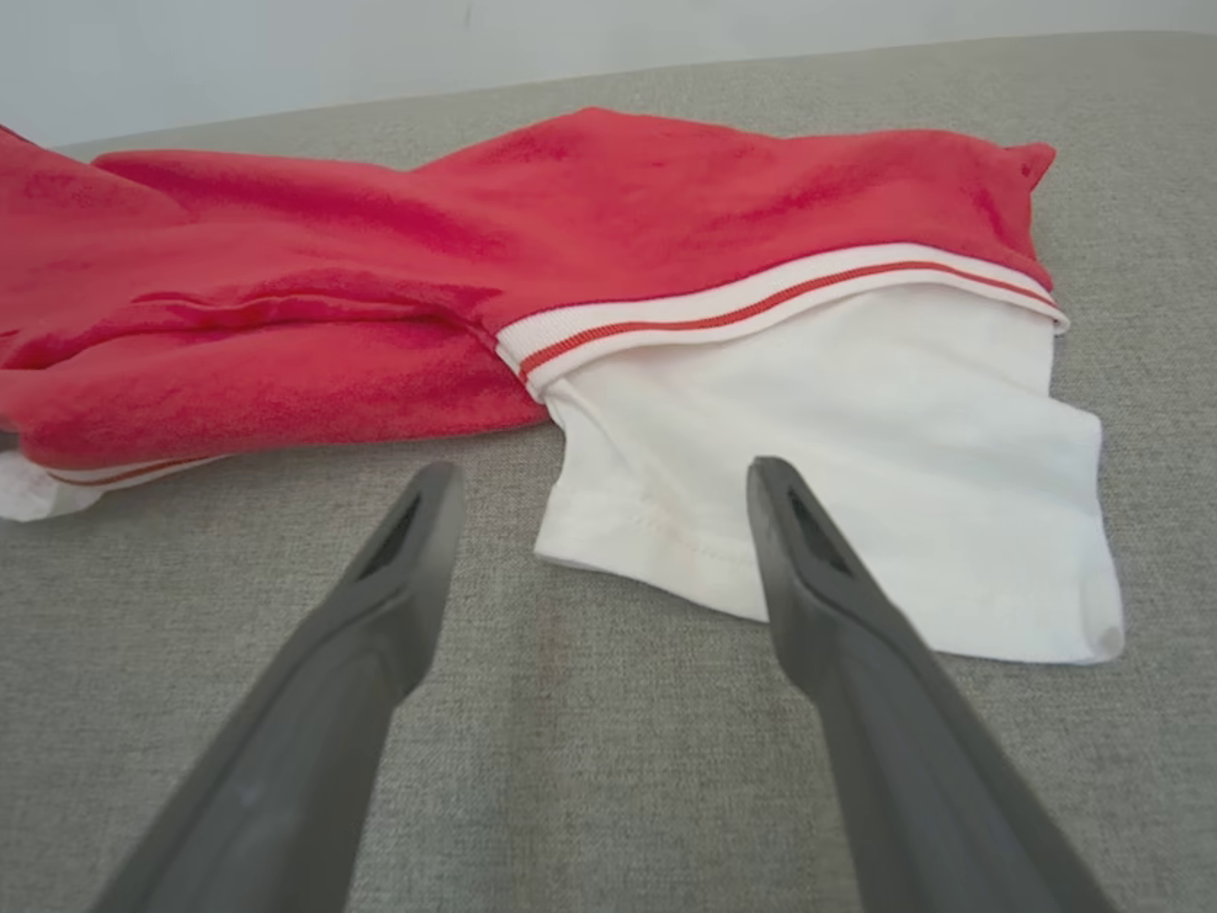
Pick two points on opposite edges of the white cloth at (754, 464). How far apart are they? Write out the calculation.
Physical size ≈ 12.7 cm
Endpoints: (566, 457), (1097, 477)
Size in pixels = √((1097 − 566)² + (477 − 457)²) = 531 px
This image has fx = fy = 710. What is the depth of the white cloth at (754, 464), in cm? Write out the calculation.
Distance from the camera = focal length × physical size / size in pixels = 710 × 12.7 / 531 = 17.0 cm
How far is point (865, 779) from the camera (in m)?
0.07
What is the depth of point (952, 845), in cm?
5.9
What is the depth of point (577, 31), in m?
0.57
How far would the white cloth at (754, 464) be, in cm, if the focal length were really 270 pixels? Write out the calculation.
Distance from the camera = focal length × physical size / size in pixels = 270 × 12.7 / 531 = 6.5 cm
